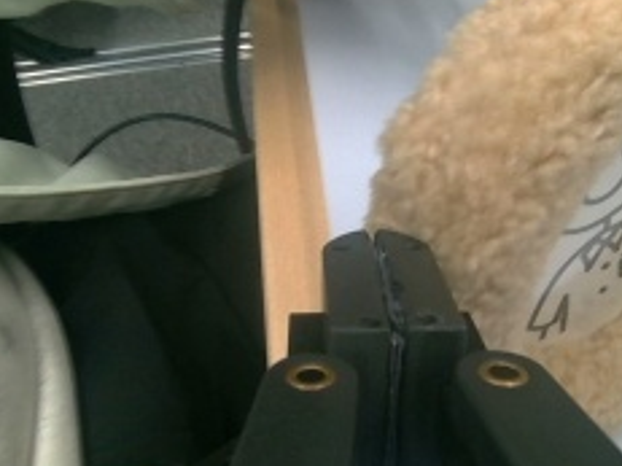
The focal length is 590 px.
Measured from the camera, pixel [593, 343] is 7 inches away.
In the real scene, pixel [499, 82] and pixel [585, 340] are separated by 4 inches, point to point.
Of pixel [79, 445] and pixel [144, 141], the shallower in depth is pixel [79, 445].
